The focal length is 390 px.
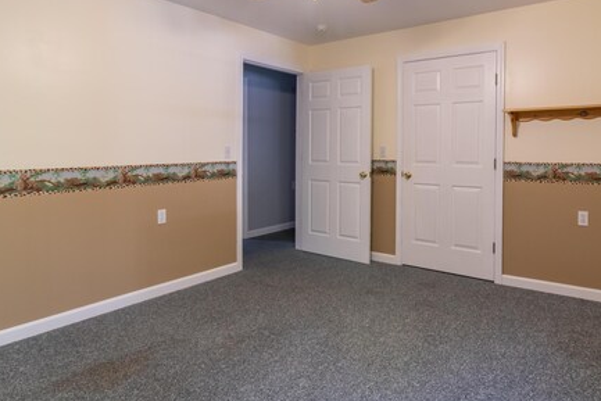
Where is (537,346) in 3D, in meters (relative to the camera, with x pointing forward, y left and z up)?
(2.24, -1.40, -0.85)

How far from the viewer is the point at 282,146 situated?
580 centimetres

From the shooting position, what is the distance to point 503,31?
308 cm

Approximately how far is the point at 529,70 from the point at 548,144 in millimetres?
643

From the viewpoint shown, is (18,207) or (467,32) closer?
(18,207)

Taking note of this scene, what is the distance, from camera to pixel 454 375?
2.02 m

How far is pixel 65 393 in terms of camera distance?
6.91ft

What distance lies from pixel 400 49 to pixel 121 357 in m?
3.34

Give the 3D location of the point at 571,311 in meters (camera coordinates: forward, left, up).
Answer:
(2.68, -1.94, -0.79)

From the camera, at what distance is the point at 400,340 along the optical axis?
2.41 meters

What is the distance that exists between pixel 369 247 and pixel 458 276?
925 millimetres

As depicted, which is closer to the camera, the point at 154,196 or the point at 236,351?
the point at 236,351

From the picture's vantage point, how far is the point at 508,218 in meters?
3.23

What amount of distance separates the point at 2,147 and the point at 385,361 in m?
2.59

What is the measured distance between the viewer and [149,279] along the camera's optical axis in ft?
10.9

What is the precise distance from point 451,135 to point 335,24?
59.9 inches

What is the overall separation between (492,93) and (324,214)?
210 cm

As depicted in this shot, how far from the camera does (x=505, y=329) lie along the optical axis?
8.10 feet

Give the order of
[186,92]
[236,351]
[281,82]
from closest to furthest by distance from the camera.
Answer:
[236,351]
[186,92]
[281,82]

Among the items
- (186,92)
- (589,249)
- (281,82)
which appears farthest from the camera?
(281,82)

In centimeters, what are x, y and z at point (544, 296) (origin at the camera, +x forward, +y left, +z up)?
(299, -195, -76)

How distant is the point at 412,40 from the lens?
3624 mm

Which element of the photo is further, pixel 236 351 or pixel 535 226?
pixel 535 226
